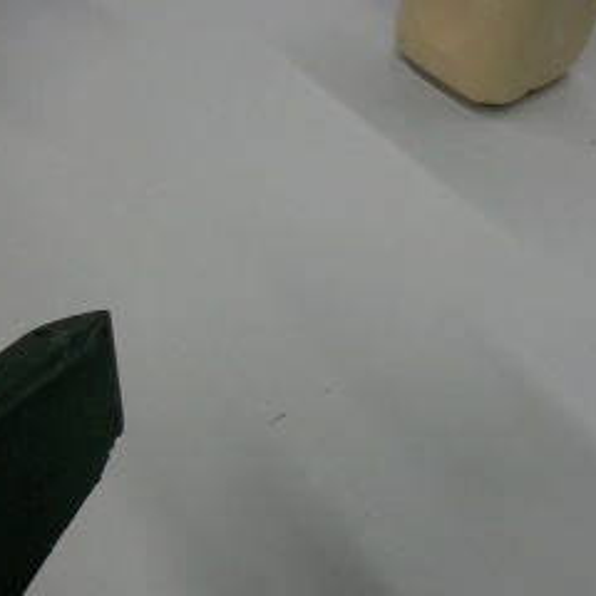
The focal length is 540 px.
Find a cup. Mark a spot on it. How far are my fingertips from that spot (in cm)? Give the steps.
Where the fingertips would meet: at (377, 328), depth ≈ 11.2 cm
Cup: at (497, 40), depth ≈ 24.0 cm
Forward = object depth - fingertip depth = 24.0 - 11.2 = 12.8 cm
Right of the fingertips ≈ 6.4 cm
Down from the fingertips ≈ -12.1 cm
Straight-line distance = √(forward² + right² + down²) = √(12.8² + 6.4² + (-12.1)²) = 18.7 cm
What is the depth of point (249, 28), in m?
0.312
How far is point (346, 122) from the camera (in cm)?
26.7
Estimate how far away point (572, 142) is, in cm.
26.5
